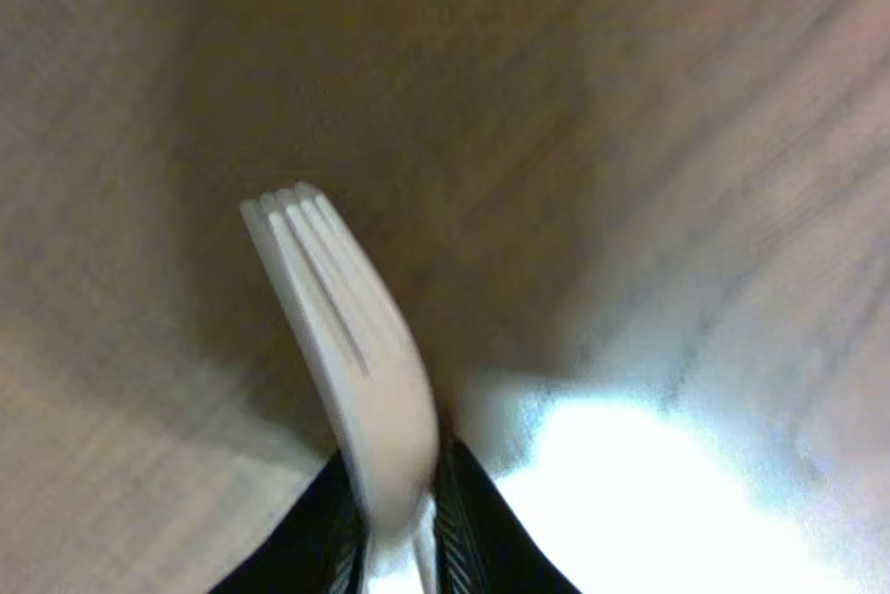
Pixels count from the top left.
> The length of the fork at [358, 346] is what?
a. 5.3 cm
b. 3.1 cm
a. 5.3 cm
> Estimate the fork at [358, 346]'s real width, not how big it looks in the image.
1.6 cm
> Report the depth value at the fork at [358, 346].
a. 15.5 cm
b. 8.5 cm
b. 8.5 cm
